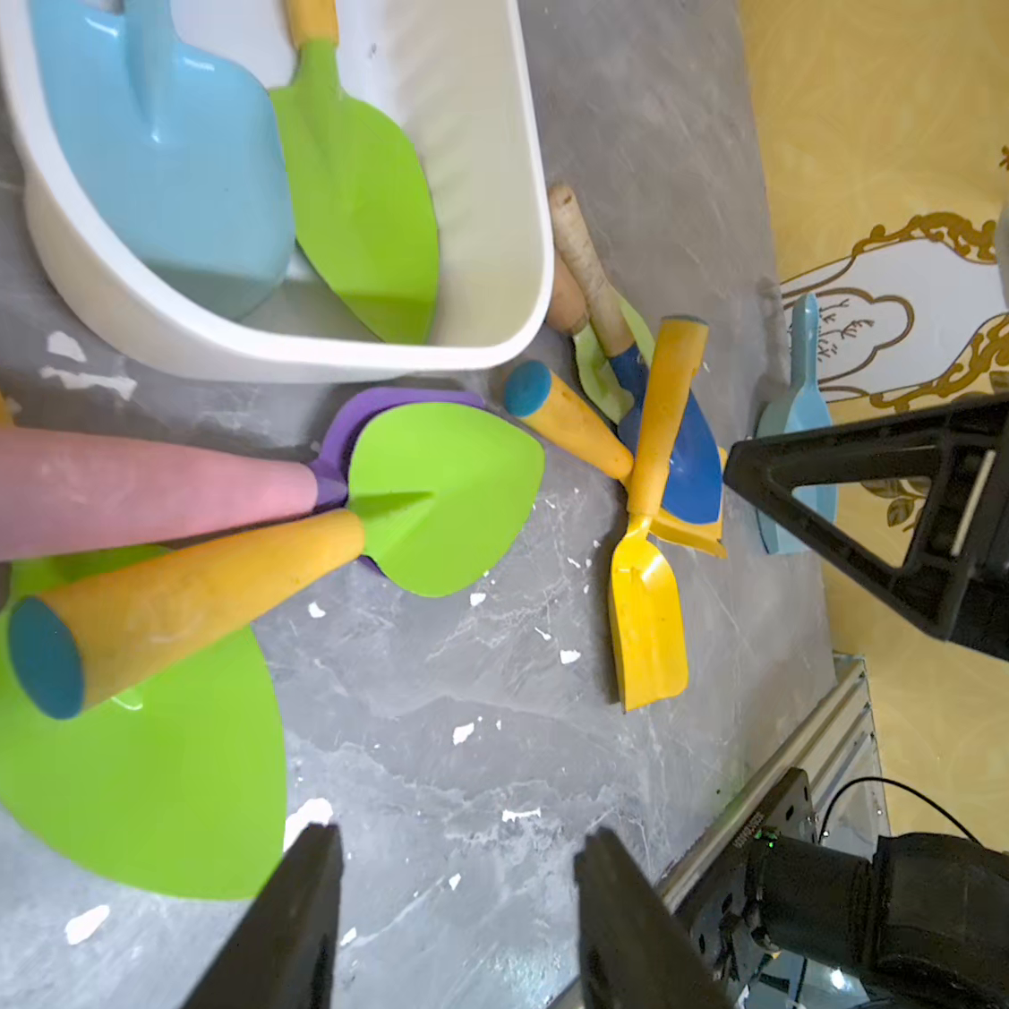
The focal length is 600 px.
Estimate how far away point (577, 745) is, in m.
0.307
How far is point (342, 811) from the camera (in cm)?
21.6
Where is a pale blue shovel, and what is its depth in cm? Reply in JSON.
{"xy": [159, 114], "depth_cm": 18.6}
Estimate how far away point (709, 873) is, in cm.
36.8
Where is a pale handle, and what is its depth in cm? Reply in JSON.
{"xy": [571, 236], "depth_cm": 30.6}
